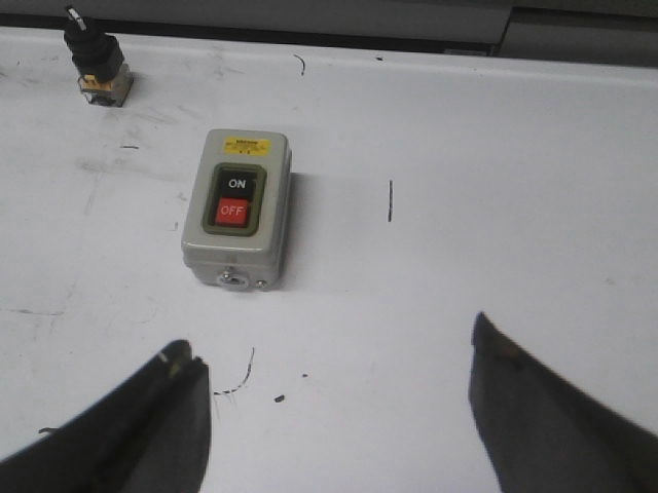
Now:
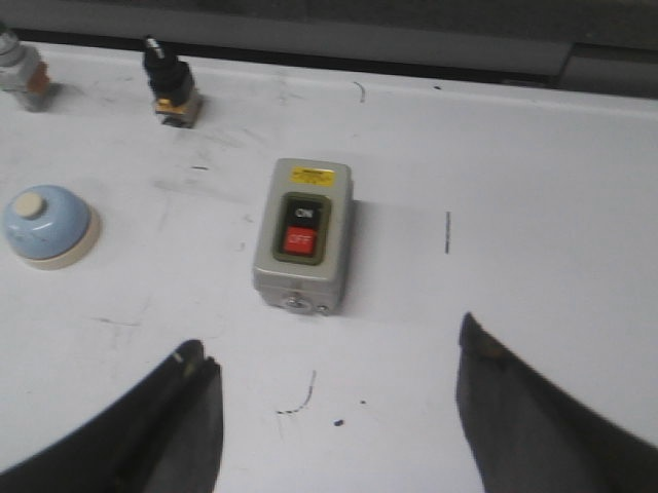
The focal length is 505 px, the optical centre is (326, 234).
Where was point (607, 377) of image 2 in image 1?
[553, 338]
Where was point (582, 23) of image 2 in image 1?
out of view
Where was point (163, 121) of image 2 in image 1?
[91, 100]
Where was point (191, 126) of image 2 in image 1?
[121, 105]
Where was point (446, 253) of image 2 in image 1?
[389, 221]
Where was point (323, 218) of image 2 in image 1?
[258, 188]
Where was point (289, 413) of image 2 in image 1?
[227, 393]
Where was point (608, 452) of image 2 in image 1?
on the gripper
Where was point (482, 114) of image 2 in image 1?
[425, 84]
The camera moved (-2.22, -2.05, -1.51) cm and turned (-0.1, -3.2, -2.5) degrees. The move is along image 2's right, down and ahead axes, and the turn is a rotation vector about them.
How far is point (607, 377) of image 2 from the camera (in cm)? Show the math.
Match in image 1: (553, 338)
Lens distortion: small
Without the rotation = (553, 338) rotated by (0.1, 3.2, 2.5) degrees = (583, 351)
Disparity in y = 351 - 377 = -26 px
Pixels from centre = 351 - 234 = 117 px
Depth = (focal length * move down - pixels from centre * move ahead) / disparity = (505 * (-2.05) - 117 * (-1.51)) / (-26) = (-1035.25 - (-176.67)) / (-26) = -858.58 / (-26) = 33.0 cm
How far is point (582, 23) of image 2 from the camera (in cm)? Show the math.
Match in image 1: out of view, so can't triangulate
Depth by eye ~ 39.1 cm
